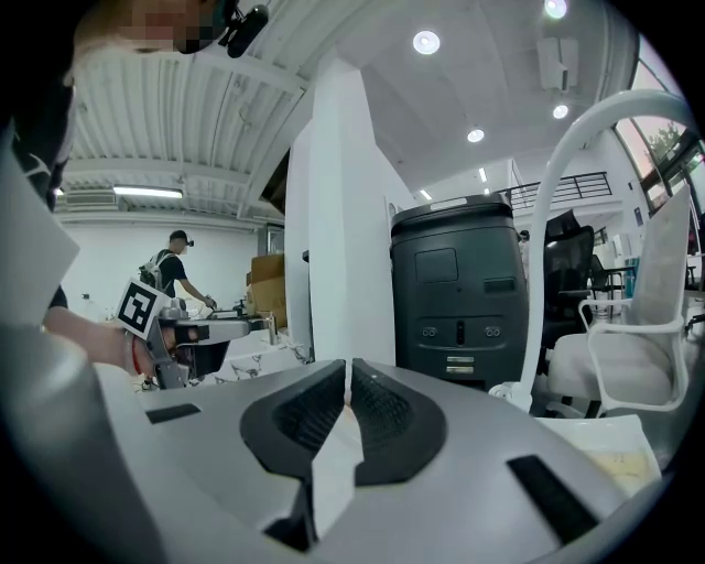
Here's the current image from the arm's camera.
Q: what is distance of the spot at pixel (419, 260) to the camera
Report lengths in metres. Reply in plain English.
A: 0.6 meters or so.
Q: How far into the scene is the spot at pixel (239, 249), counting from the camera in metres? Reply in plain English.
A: I'd say 3.2 meters.
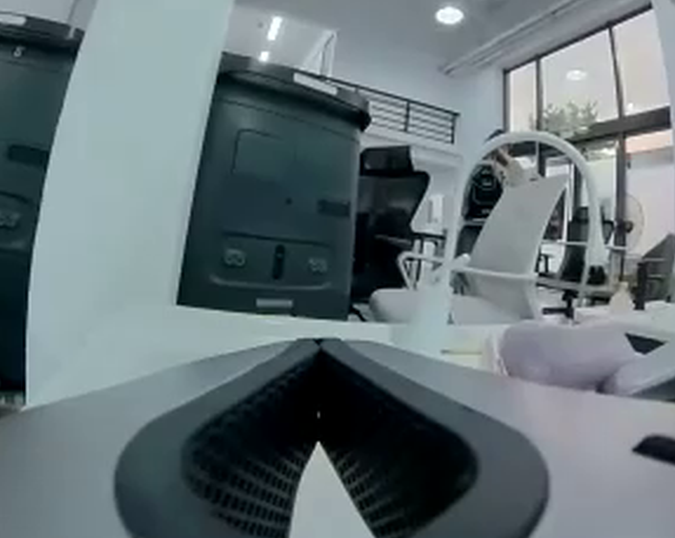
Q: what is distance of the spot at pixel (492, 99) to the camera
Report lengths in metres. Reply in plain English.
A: 6.8 meters or so.
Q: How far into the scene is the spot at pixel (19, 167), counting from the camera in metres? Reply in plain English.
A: I'd say 0.6 meters.
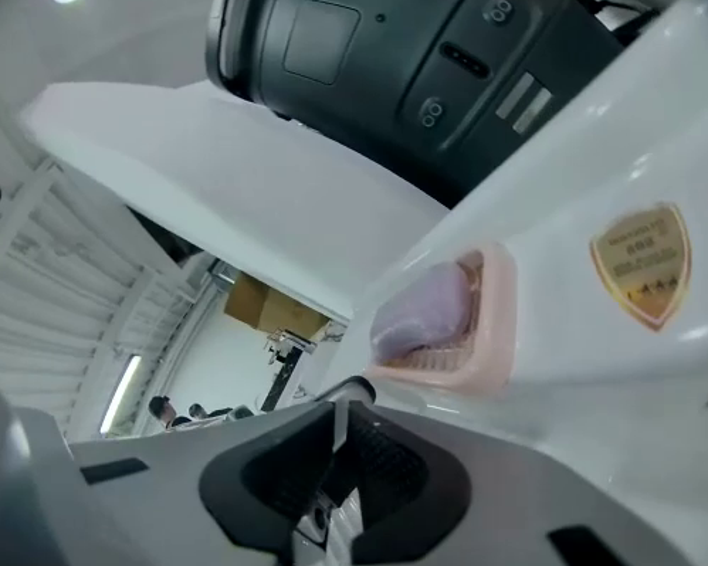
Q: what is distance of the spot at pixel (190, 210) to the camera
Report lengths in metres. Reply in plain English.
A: 0.3 meters or so.
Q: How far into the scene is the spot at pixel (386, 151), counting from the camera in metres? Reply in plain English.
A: I'd say 0.4 meters.
